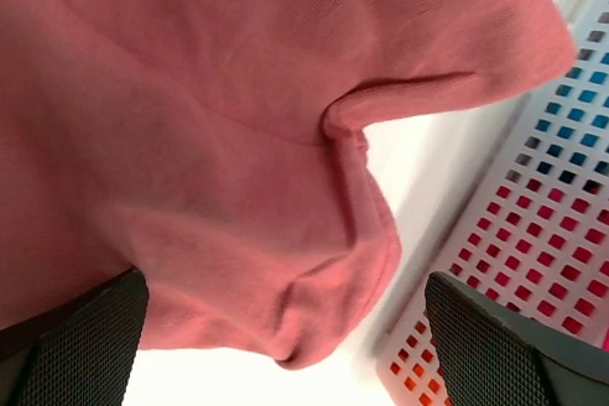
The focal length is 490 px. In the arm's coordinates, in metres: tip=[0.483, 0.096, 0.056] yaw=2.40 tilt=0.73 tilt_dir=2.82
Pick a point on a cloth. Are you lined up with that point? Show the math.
Cloth: pixel (147, 94)
Where the gripper would land if lowered vertically: (273, 268)
Error right in the picture ≈ -0.026 m
Error up in the picture ≈ 0.058 m
Picture right, in the arm's axes = (cos(yaw), sin(yaw)) = (cos(2.40), sin(2.40)) = (-0.737, 0.675)
Picture up, in the arm's axes = (-sin(yaw), cos(yaw)) = (-0.675, -0.737)
Move = error right × picture right + error up × picture up = -0.026 × (-0.737, 0.675) + 0.058 × (-0.675, -0.737) = (-0.020, -0.060) m
Goal = tip + move = (0.483, 0.096) + (-0.020, -0.060) = (0.463, 0.036) m
Length of the move = √((-0.020)² + (-0.060)²) = 0.063 m
Lined up (within 0.02 m)? 0.063 ≥ 0.02, so no
